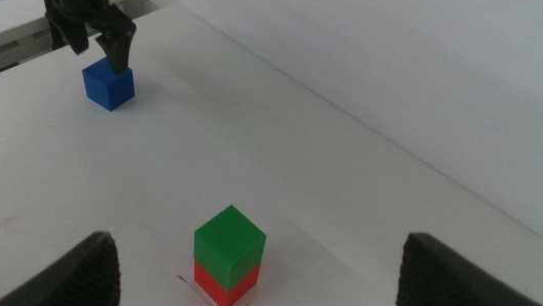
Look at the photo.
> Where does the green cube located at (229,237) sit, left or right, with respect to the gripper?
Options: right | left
left
